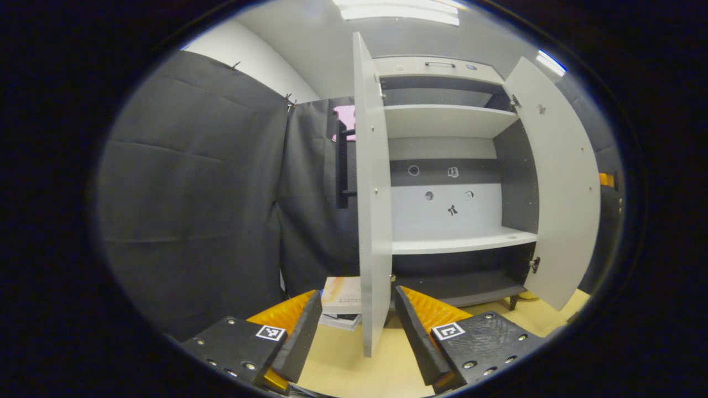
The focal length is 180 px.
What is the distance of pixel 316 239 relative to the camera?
3.315ft

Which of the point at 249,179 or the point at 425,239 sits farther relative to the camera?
the point at 249,179

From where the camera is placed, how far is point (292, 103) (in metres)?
1.12

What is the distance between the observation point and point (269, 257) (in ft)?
2.99

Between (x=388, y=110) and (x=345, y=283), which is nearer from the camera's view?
(x=388, y=110)

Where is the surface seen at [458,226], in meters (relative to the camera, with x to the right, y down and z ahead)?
(0.446, 0.119, 0.660)

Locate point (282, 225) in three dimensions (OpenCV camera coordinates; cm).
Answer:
(-45.8, 16.8, 104.4)

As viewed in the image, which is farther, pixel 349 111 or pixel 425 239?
pixel 349 111

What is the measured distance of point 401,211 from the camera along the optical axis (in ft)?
2.36

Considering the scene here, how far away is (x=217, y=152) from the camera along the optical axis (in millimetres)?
629

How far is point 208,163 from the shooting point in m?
0.58

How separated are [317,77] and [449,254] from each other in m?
2.91

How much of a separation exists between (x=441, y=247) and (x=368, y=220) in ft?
1.14

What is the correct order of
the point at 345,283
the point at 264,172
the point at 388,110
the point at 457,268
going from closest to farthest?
the point at 388,110
the point at 457,268
the point at 345,283
the point at 264,172

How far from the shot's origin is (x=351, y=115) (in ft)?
3.49

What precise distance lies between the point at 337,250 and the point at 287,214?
0.39 m

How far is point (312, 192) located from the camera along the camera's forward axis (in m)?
1.02

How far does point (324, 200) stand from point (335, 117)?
63.0cm

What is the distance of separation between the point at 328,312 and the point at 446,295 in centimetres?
40.6

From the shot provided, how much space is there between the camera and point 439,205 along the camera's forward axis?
0.68 meters

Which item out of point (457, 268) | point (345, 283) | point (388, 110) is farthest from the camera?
point (345, 283)

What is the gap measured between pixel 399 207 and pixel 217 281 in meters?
0.94

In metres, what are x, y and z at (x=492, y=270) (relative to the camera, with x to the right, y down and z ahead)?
(0.569, 0.322, 0.512)
